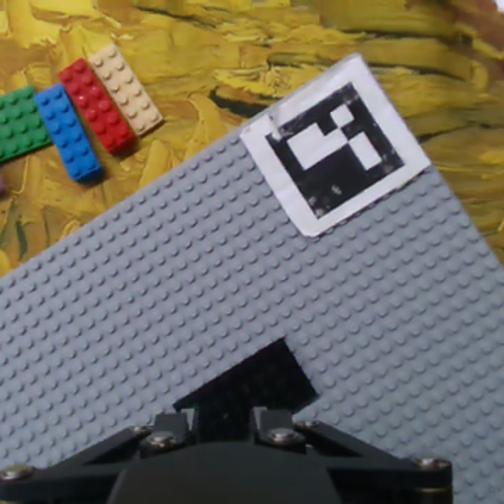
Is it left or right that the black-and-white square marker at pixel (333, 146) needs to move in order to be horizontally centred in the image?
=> left
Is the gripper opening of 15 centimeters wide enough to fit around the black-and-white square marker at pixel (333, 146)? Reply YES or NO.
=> YES
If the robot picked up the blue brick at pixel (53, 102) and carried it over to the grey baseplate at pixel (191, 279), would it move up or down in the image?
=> down
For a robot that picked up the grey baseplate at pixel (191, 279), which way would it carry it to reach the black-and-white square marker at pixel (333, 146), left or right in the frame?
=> right
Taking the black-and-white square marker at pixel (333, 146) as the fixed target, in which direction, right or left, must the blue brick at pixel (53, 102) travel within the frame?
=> right
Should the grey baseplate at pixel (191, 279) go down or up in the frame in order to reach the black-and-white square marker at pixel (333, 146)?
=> up
